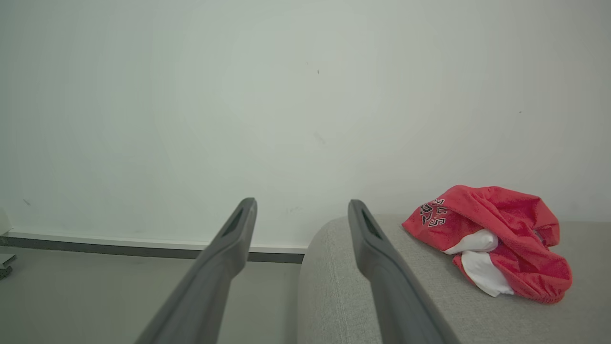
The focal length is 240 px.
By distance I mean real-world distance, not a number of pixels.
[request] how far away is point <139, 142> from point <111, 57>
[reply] 0.210 m
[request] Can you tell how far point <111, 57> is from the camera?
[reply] 0.536 m
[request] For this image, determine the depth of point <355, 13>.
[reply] 0.511 m
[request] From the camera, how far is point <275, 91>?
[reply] 0.579 m
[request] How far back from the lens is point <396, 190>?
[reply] 0.702 m
